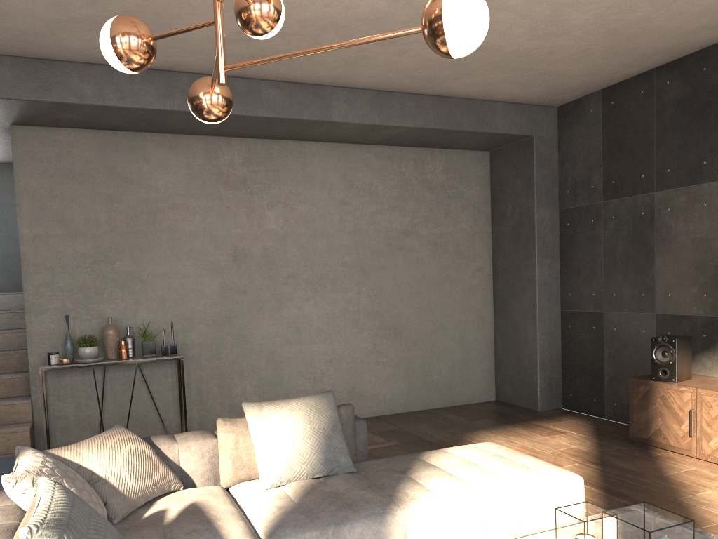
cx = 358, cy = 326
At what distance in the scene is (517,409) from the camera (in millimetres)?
6456

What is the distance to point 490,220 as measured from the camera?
6.82 meters

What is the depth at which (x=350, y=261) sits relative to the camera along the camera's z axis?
6.19 m

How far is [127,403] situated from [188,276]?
4.04 ft

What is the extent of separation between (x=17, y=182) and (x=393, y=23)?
3.25m

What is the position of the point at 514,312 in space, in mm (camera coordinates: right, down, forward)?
(1645, -145, 6557)

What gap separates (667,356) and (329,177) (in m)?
3.41

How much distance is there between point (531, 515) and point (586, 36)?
3.35 metres

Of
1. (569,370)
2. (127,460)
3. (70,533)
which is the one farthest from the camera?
(569,370)

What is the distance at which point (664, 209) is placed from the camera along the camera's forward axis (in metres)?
5.12

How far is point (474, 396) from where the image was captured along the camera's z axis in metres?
6.86

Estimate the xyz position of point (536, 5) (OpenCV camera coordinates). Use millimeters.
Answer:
(1099, -1991, 3843)

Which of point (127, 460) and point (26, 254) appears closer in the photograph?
point (127, 460)

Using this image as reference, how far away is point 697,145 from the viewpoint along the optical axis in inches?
189

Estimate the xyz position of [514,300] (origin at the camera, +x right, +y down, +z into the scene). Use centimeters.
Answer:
(164, -27, 655)

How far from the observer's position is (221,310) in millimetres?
5715

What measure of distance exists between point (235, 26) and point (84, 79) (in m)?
1.32

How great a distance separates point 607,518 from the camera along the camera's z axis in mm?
2085

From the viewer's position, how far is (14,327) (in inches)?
237

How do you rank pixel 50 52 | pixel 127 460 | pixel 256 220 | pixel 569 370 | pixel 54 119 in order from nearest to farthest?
1. pixel 127 460
2. pixel 50 52
3. pixel 54 119
4. pixel 256 220
5. pixel 569 370

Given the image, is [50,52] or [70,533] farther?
[50,52]

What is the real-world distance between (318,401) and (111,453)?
1083 millimetres

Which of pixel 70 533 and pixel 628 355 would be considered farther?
pixel 628 355
